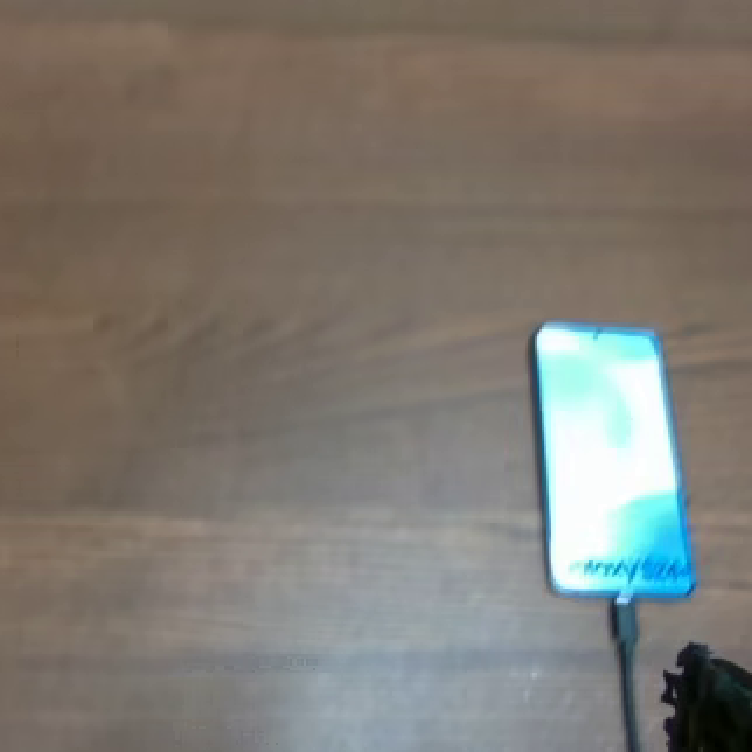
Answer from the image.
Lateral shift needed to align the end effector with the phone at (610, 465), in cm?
16.0 cm right

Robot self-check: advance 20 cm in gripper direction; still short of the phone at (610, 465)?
yes

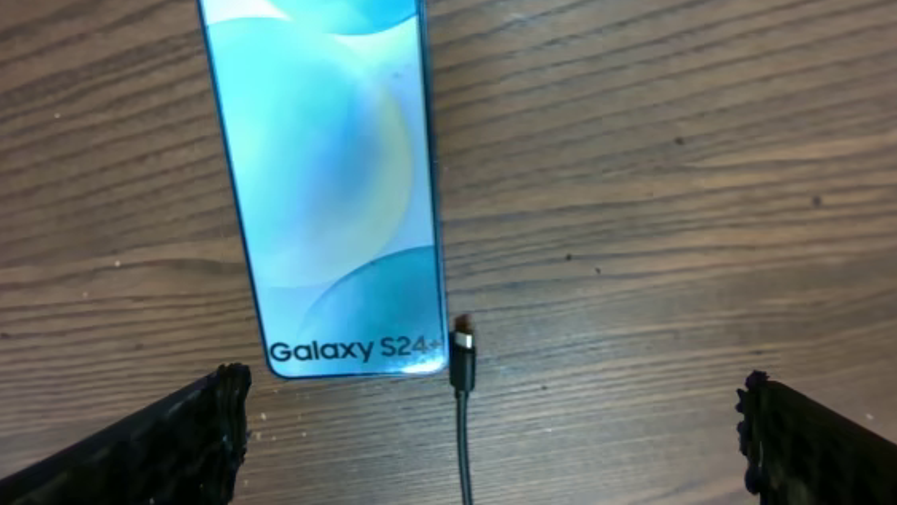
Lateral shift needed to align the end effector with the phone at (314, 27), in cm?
6.3 cm left

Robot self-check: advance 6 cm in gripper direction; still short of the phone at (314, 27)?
yes

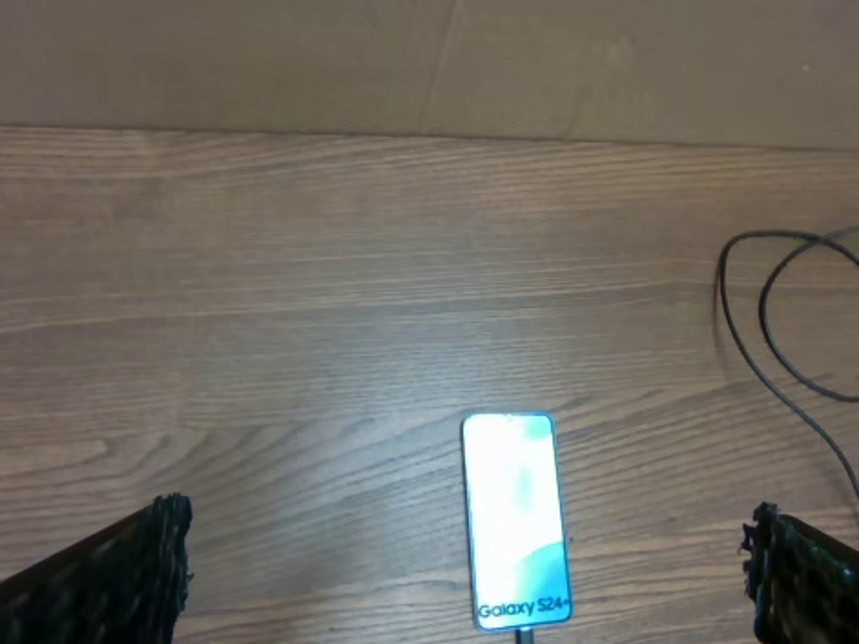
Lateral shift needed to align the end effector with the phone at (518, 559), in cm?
3.4 cm right

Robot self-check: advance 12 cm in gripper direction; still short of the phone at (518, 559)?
yes

